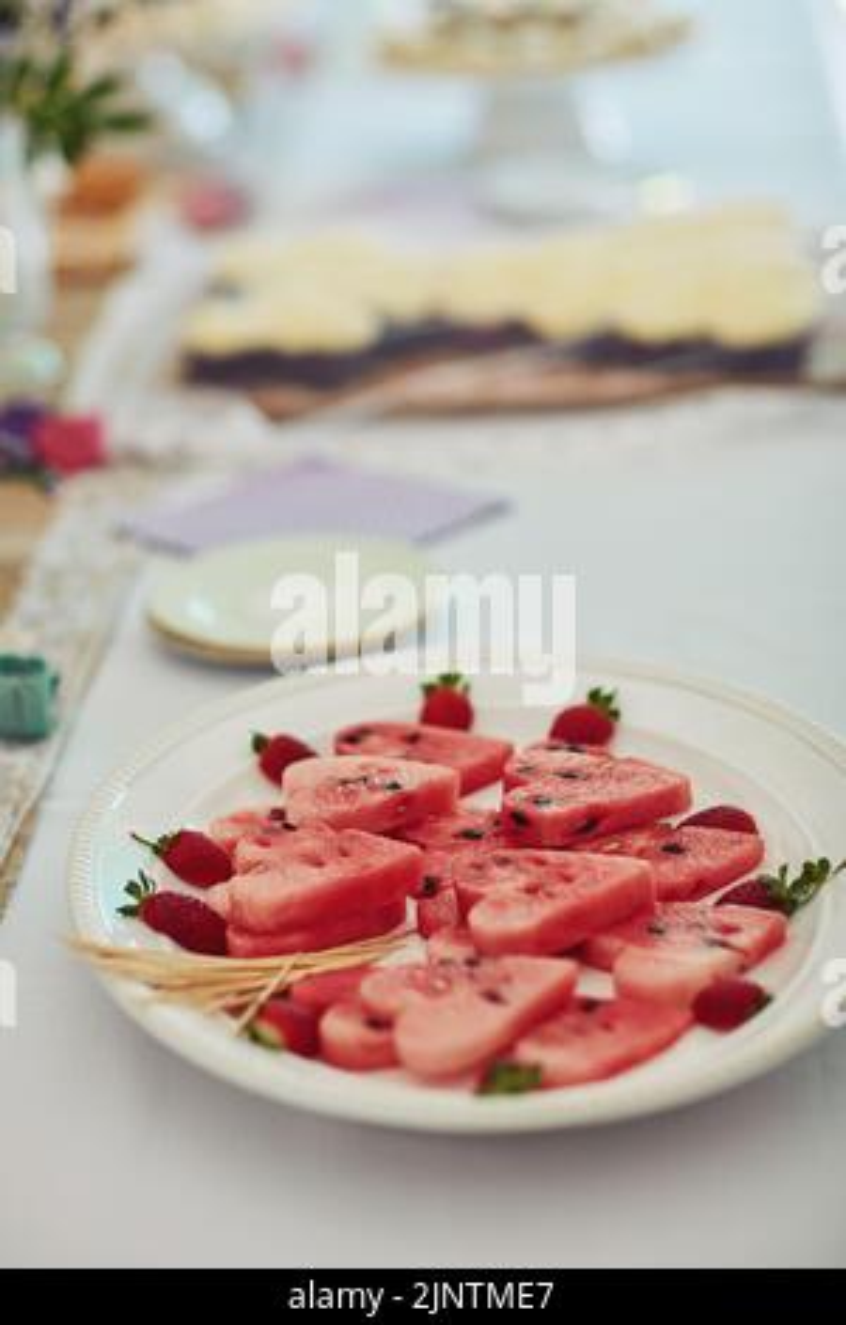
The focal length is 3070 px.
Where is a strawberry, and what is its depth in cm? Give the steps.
Location: (176, 917)
Opposite edges: (128, 889), (224, 943)
Span in the image = sqrt((224 - 128)^2 + (943 - 889)^2) = 110 px
Actual span: about 4.5 cm
Distance from the camera = focal length * actual span / span in the image = 3070 * 4.5 / 110 = 125.6 cm
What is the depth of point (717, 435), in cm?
186.6
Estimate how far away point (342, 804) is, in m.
1.325
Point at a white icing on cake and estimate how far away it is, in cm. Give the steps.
Location: (523, 286)
Opposite edges: (190, 319), (810, 274)
Span in the image = sqrt((810 - 190)^2 + (319 - 274)^2) = 622 px
Actual span: about 41.3 cm
Distance from the camera = focal length * actual span / span in the image = 3070 * 41.3 / 622 = 203.8 cm
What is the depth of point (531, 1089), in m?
1.171
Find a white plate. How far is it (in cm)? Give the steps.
Location: (246, 596)
Opposite edges: (148, 610), (424, 579)
Span in the image = sqrt((424 - 148)^2 + (610 - 579)^2) = 278 px
Actual span: about 14.6 cm
Distance from the camera = focal length * actual span / span in the image = 3070 * 14.6 / 278 = 161.2 cm
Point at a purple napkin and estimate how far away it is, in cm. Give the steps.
Location: (314, 508)
Opposite edges: (125, 525), (500, 497)
Span in the image = sqrt((500 - 125)^2 + (525 - 497)^2) = 376 px
Actual span: about 21.7 cm
Distance from the camera = focal length * actual span / span in the image = 3070 * 21.7 / 376 = 177.2 cm
